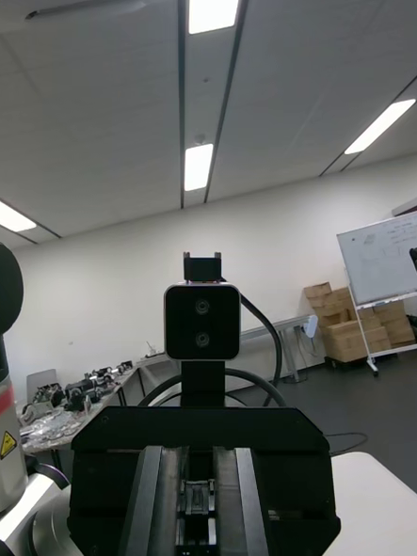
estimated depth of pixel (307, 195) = 5.4m.
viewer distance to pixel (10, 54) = 1.9m.
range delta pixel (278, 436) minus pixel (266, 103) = -3.0m.
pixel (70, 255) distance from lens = 5.1m.
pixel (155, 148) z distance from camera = 3.4m.
